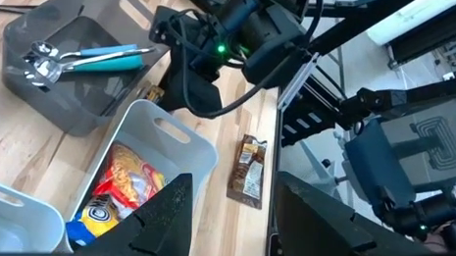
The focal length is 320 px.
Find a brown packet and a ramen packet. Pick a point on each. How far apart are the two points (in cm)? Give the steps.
Brown packet: at (245, 180), depth: about 54.8 cm
Ramen packet: at (131, 181), depth: about 31.7 cm
Difference in the image plane: about 14.7 cm
Depth difference = 54.8 - 31.7 = 23.1 cm
Distance = sqrt(difference in the image plane^2 + depth difference^2) = sqrt(14.7^2 + 23.1^2) = 27.4 cm
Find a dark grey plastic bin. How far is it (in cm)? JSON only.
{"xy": [81, 20], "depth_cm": 46.6}
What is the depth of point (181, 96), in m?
0.374
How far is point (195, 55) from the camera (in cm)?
39.6
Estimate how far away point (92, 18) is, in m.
0.476
